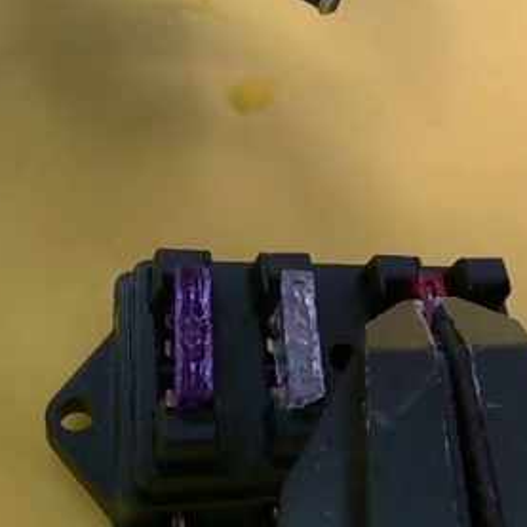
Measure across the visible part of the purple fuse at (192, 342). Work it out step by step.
Actual size ≈ 2.1 cm
Edges: (191, 267), (193, 409)
Size in the image = √((193 − 191)² + (409 − 267)²) = 142 px
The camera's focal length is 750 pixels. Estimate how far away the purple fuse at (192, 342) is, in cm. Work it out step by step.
Depth = focal length × actual size / size in the image = 750 × 2.1 / 142 = 11.1 cm
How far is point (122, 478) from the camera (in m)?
0.104
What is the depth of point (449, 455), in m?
0.065
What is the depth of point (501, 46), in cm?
18.5
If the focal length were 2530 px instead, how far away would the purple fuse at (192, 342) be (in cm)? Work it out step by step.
Depth = focal length × actual size / size in the image = 2530 × 2.1 / 142 = 37.4 cm
